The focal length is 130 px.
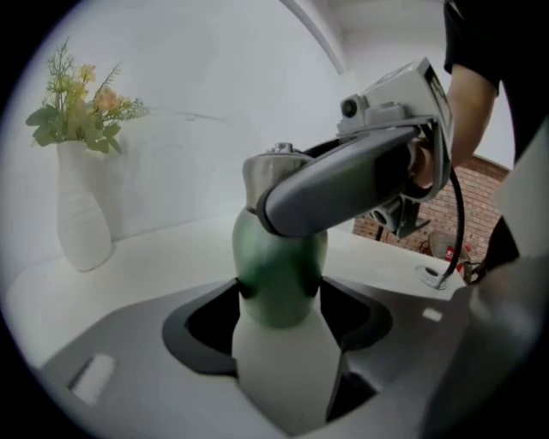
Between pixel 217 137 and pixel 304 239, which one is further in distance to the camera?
pixel 217 137

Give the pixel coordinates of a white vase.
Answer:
(81,218)

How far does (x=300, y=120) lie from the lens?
567mm

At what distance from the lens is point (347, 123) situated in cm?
9.4

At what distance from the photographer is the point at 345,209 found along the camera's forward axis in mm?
47

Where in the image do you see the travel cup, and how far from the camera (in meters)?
(275,258), 0.087 meters

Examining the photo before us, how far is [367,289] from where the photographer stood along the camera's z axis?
74mm

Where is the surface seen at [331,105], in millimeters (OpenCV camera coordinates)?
(452, -925, 797)

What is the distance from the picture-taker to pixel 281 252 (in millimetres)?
86

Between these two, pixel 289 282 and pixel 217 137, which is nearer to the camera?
pixel 289 282

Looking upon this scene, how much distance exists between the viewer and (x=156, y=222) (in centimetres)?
25.4

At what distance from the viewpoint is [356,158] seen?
0.136ft

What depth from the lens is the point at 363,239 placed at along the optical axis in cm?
24.5

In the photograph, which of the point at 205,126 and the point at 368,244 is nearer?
the point at 368,244

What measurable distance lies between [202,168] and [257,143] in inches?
8.71

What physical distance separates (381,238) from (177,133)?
1.469 m

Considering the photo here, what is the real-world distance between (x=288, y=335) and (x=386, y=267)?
0.180 metres

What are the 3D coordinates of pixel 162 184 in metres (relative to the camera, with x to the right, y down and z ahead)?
(-0.272, -0.083, 0.248)

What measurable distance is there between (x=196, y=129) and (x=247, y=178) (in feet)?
1.088
